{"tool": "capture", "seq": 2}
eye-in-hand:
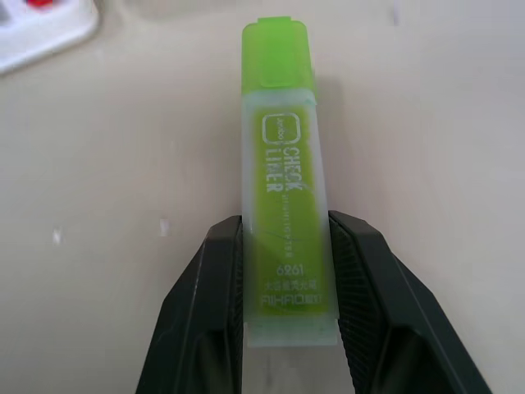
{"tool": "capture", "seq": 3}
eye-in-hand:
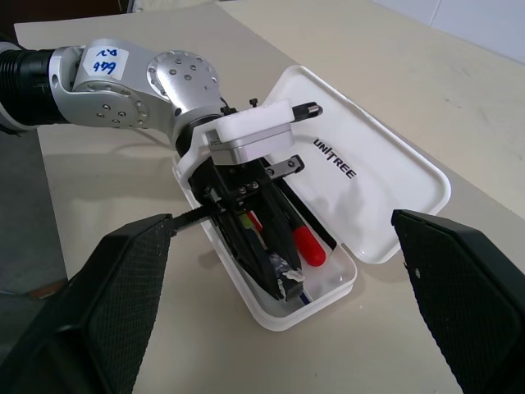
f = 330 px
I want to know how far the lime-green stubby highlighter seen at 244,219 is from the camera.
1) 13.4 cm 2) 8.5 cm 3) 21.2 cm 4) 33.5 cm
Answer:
3
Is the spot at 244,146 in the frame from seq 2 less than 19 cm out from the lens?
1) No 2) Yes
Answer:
2
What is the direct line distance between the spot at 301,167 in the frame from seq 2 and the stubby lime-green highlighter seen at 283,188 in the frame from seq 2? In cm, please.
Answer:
0.8 cm
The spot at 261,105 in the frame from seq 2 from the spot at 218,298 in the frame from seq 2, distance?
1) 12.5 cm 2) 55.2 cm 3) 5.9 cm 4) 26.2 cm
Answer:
3
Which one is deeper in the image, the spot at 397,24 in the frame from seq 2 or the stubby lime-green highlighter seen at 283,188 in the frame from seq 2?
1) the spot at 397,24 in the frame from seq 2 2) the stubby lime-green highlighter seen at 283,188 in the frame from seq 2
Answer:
1
